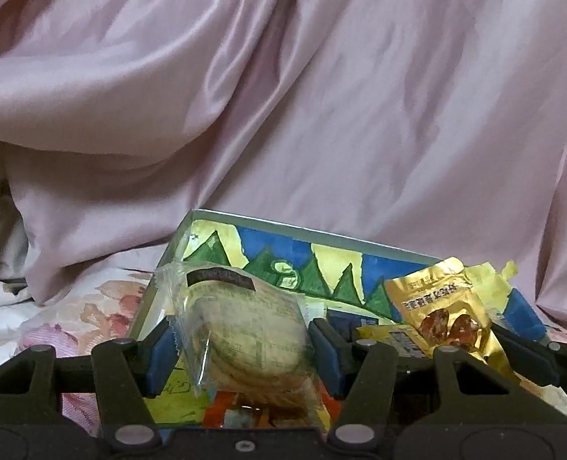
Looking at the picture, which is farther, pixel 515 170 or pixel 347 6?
pixel 515 170

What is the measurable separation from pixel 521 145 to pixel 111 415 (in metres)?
0.563

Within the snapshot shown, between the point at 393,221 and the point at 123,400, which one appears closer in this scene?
the point at 123,400

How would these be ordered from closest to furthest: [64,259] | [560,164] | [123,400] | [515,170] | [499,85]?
1. [123,400]
2. [64,259]
3. [499,85]
4. [515,170]
5. [560,164]

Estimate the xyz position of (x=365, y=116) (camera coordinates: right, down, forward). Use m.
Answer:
(0.105, -0.142, 0.451)

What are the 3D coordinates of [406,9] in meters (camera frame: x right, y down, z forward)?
(0.168, -0.288, 0.414)

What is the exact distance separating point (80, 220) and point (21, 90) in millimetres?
137

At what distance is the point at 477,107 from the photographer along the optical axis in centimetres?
41.3

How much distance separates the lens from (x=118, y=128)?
0.245 m

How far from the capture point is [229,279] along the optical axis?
151 mm

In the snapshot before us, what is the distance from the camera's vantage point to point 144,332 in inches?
8.22

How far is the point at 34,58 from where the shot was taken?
196 mm

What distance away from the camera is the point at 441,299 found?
0.180 metres

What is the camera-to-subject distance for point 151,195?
0.348 metres

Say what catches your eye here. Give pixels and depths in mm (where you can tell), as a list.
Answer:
- clear-wrapped cookie [251, 342]
- soft floral bed [81, 317]: 226 mm
- box [292, 237]: 359 mm

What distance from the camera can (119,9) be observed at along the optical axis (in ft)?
0.947

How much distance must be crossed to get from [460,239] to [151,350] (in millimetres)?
519

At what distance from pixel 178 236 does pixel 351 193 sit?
251 millimetres
